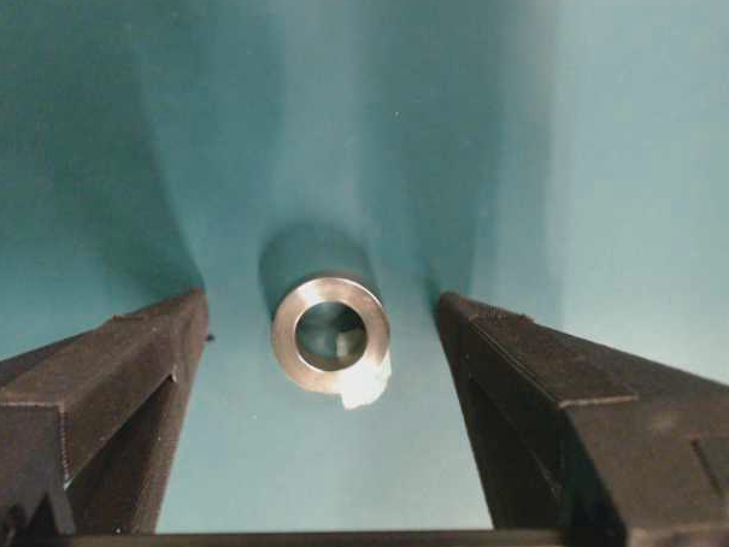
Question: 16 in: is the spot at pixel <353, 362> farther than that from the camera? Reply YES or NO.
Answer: NO

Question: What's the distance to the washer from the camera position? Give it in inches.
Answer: The depth of the washer is 6.9 in.

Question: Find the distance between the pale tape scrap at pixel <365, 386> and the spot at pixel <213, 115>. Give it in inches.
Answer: The 3D distance between the pale tape scrap at pixel <365, 386> and the spot at pixel <213, 115> comes to 2.7 in.

